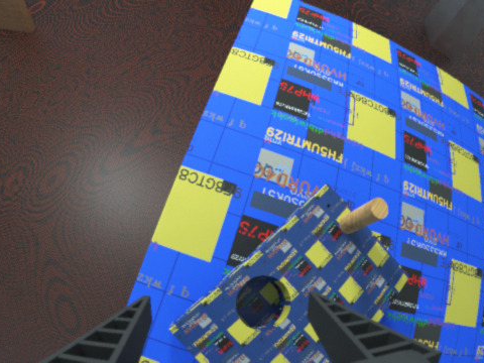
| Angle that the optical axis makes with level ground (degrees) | 66 |
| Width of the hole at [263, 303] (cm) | 5.2 |
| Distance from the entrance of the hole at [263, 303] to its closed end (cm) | 3.5 |
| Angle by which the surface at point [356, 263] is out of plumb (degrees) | 90 |
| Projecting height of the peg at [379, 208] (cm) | 6.0 |
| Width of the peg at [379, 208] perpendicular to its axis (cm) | 1.9 |
